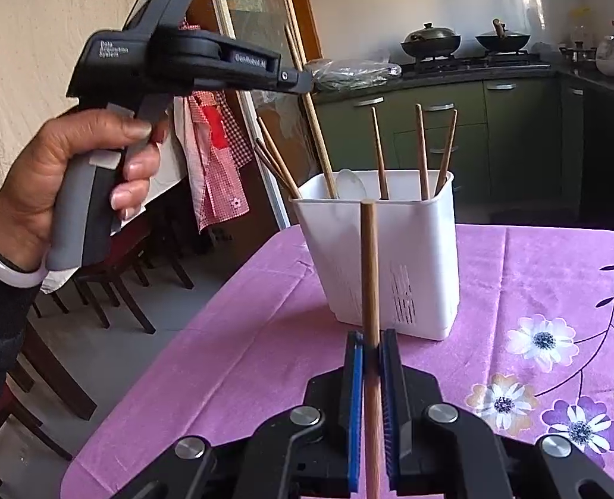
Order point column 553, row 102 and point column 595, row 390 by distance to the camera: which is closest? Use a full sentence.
Of point column 595, row 390 and point column 553, row 102, the one nearer the lens is point column 595, row 390.
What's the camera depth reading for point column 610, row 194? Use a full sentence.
Relative to the camera, point column 610, row 194 sits at a depth of 3.4ft.
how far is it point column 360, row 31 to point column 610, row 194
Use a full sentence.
As the crow flies, point column 360, row 31 to point column 610, row 194 is 5.4ft.
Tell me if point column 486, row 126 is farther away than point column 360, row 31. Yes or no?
no
